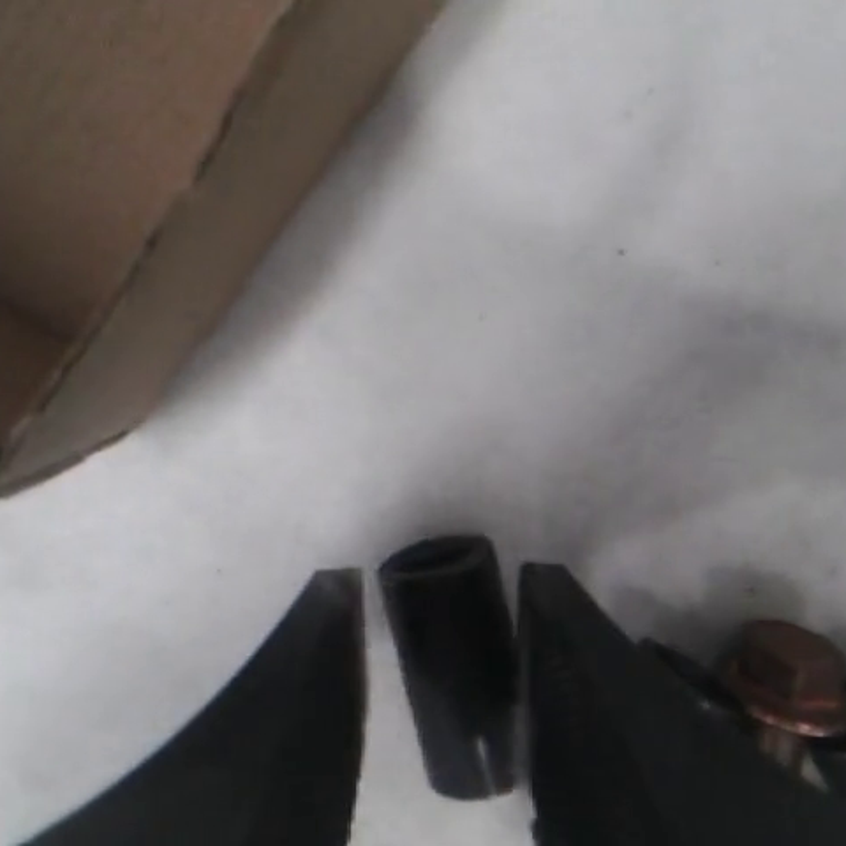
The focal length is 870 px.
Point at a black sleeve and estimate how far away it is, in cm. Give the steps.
Location: (453, 677)
Opposite edges: (431, 540), (486, 797)
Size in pixels = sqrt((486 - 431)^2 + (797 - 540)^2) = 263 px
Real size ≈ 3.6 cm
Distance from the camera = focal length * real size / size in pixels = 870 * 3.6 / 263 = 11.9 cm
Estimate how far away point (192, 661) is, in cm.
14.5
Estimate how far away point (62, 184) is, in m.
0.133
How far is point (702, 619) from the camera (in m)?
0.147
